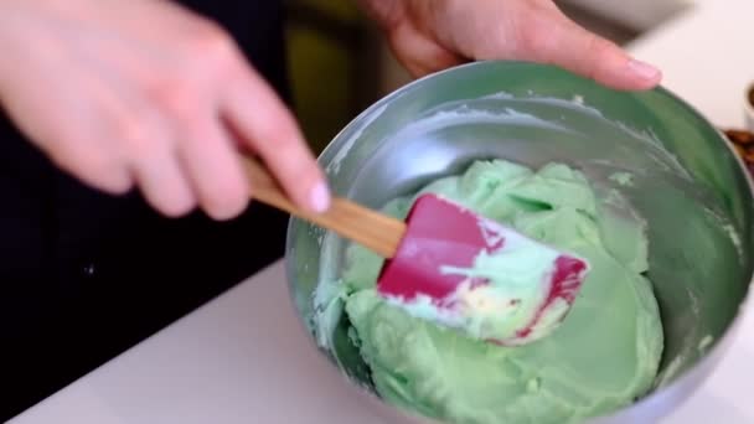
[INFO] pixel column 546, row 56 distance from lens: 34.6 inches
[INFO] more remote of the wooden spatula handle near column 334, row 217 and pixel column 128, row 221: pixel column 128, row 221
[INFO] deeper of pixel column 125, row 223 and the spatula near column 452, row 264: pixel column 125, row 223
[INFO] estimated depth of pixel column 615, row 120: 34.3 inches
